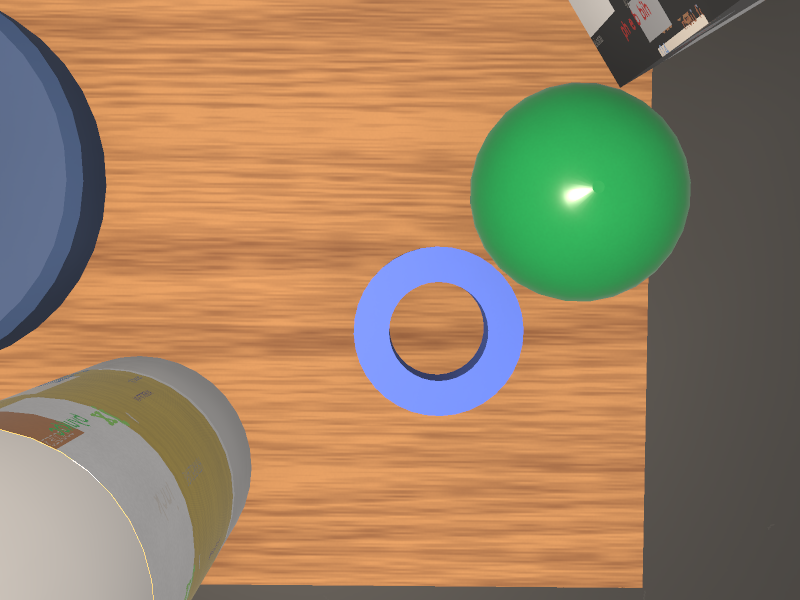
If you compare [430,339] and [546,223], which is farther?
[430,339]

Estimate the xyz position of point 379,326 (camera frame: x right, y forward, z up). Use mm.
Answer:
(-7, 355, -9)

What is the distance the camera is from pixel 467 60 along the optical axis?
370 millimetres

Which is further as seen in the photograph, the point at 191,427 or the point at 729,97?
the point at 729,97

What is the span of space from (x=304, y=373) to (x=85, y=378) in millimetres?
87

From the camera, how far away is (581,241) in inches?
12.19

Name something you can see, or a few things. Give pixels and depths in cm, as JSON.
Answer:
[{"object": "ball", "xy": [580, 192], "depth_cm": 30.6}]

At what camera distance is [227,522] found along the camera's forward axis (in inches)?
12.84

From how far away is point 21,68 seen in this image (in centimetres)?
33.5

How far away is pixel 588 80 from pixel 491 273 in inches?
2.96

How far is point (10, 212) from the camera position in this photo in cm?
33.7

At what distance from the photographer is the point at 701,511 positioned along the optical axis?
1.238ft

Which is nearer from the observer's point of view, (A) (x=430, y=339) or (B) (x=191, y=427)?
(B) (x=191, y=427)

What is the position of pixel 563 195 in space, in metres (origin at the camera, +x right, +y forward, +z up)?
(0.045, 0.307, 0.029)

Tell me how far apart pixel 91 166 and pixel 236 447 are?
101mm

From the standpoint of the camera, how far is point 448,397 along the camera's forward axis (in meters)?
0.356

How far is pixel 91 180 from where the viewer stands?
1.148 ft

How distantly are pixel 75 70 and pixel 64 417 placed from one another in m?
0.162
